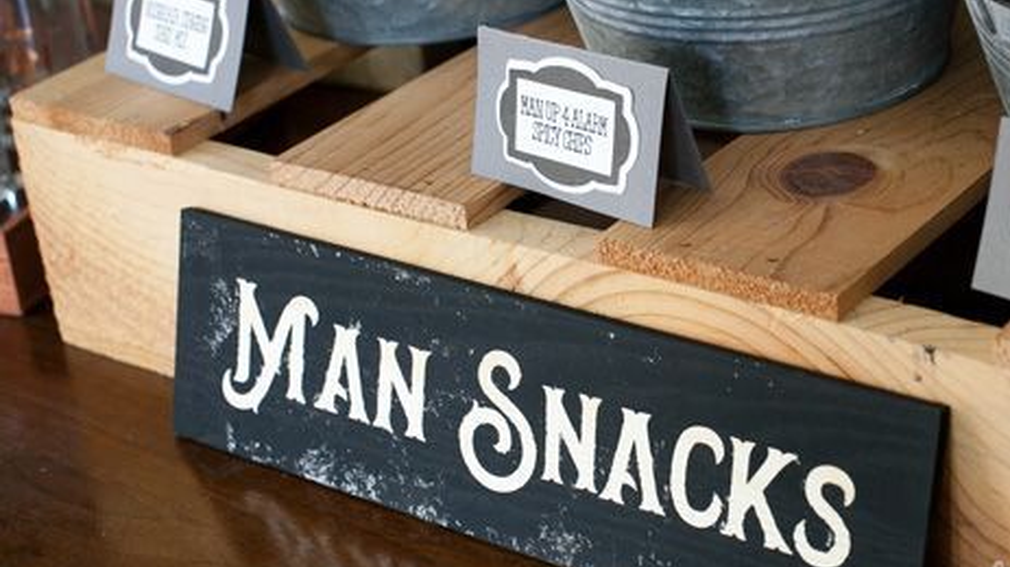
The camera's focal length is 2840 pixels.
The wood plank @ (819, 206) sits 103.4 cm from the camera.
